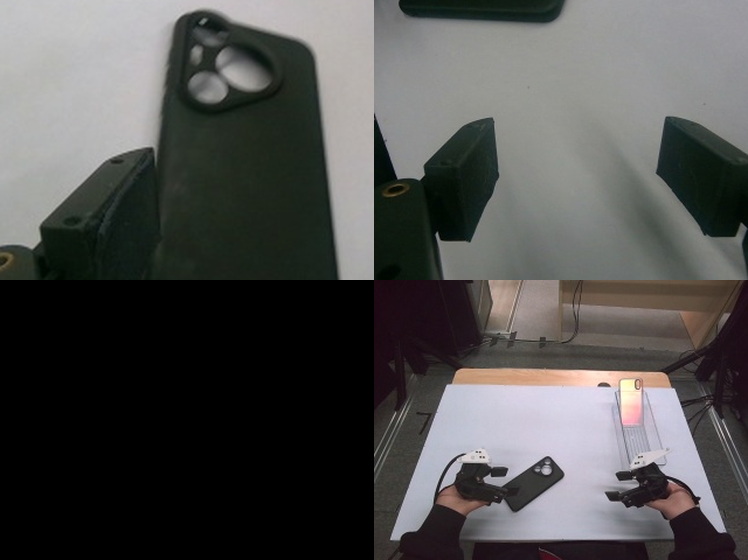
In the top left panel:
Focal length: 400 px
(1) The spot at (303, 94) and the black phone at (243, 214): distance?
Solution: Roughly 3.0 inches.
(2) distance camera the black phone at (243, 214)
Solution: Roughly 6.2 inches.
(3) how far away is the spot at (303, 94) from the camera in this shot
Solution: Roughly 7.7 inches.
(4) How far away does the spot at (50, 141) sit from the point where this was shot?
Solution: Roughly 6.7 inches.
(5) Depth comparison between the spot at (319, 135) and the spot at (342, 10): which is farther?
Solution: The spot at (342, 10).
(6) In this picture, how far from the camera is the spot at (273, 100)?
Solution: Roughly 7.5 inches.
